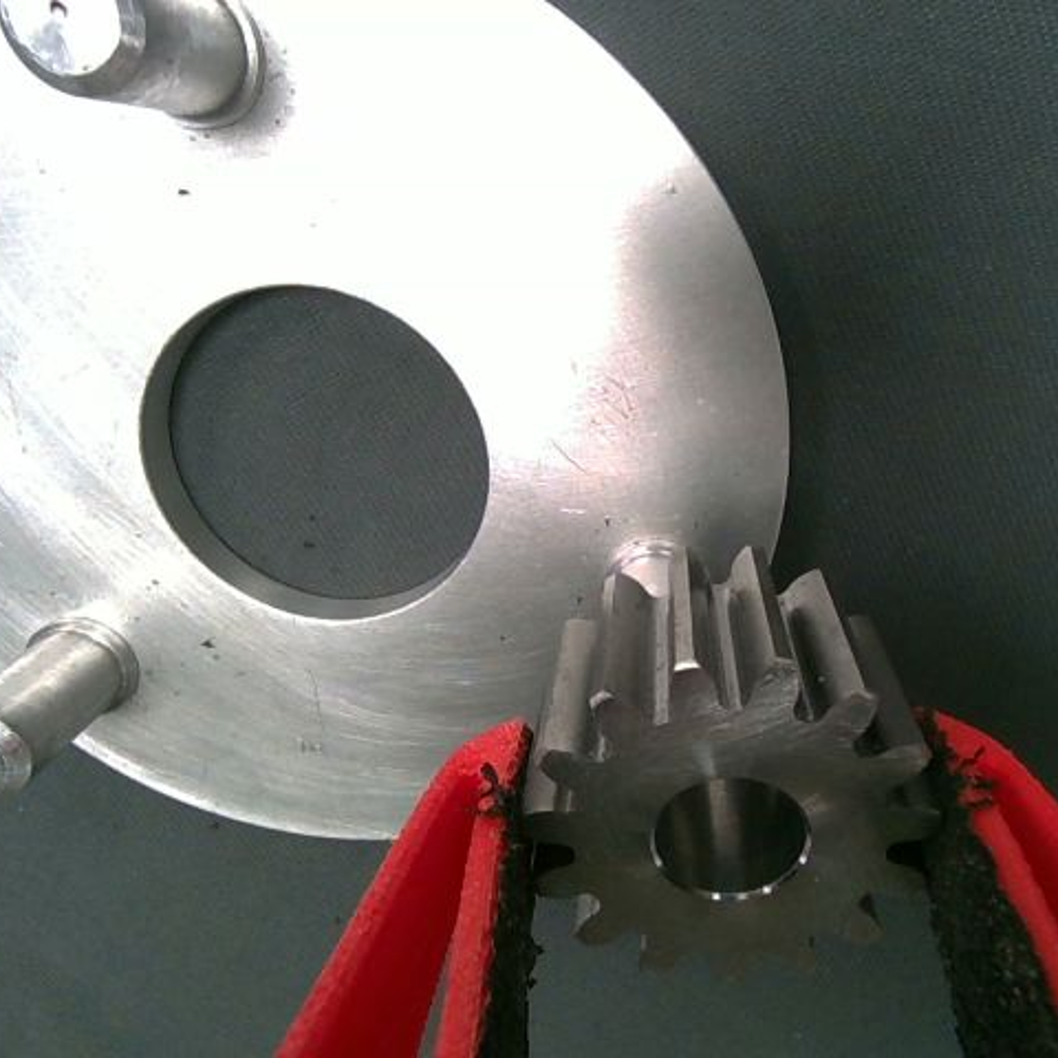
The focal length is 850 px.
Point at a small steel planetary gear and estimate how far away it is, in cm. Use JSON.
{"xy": [655, 816], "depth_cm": 8.2}
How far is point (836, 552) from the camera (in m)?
0.132
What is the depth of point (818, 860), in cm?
8.5
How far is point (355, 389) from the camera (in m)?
0.123
